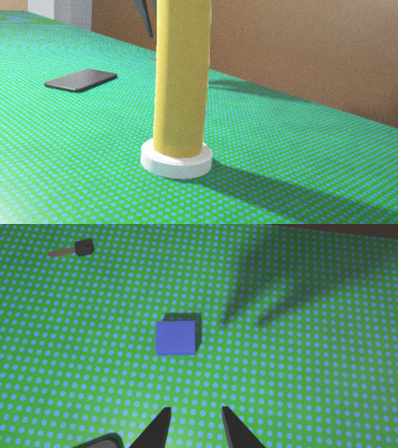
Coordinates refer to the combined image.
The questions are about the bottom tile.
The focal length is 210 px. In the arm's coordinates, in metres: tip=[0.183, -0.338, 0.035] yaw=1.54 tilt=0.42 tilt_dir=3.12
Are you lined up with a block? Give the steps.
Block: pixel (176, 338)
Where the gripper would land: (197, 404)
Offset right in the picture ~ -0.022 m
Offset up in the picture ~ 0.065 m
Picture right, in the arm's axes = (cos(yaw), sin(yaw)) = (cos(1.54), sin(1.54)) = (0.031, 1.000)
Picture up, in the arm's axes = (-sin(yaw), cos(yaw)) = (-1.000, 0.031)
Move = offset right * picture right + offset up * picture up = -0.022 * (0.031, 1.000) + 0.065 * (-1.000, 0.031) = (-0.066, -0.020) m
Target = tip + move = (0.183, -0.338) + (-0.066, -0.020) = (0.117, -0.358) m
Distance to move = sqrt((-0.066)**2 + (-0.020)**2) = 0.069 m
Lined up (within 0.02 m)? 0.069 >= 0.02, so no
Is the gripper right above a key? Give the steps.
Key: pixel (78, 249)
Where the gripper would land: (197, 404)
Offset right in the picture ~ -0.148 m
Offset up in the picture ~ 0.186 m
Picture right, in the arm's axes = (cos(yaw), sin(yaw)) = (cos(1.54), sin(1.54)) = (0.031, 1.000)
Picture up, in the arm's axes = (-sin(yaw), cos(yaw)) = (-1.000, 0.031)
Move = offset right * picture right + offset up * picture up = -0.148 * (0.031, 1.000) + 0.186 * (-1.000, 0.031) = (-0.191, -0.142) m
Target = tip + move = (0.183, -0.338) + (-0.191, -0.142) = (-0.008, -0.480) m
Distance to move = sqrt((-0.191)**2 + (-0.142)**2) = 0.238 m
Lined up (within 0.02 m)? 0.238 >= 0.02, so no
